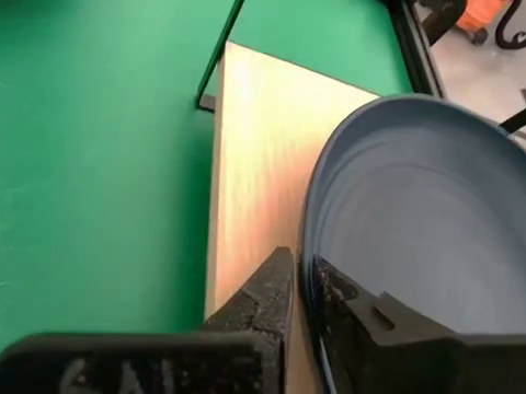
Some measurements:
In image coordinates, the gripper lies on the following side of the grey-teal plate @ (x=447, y=220): left.
Given the location of the light wood board @ (x=255, y=164), the move that brings the grey-teal plate @ (x=447, y=220) there in camera terms is 91 millimetres to the left, 25 millimetres up and 21 millimetres back.
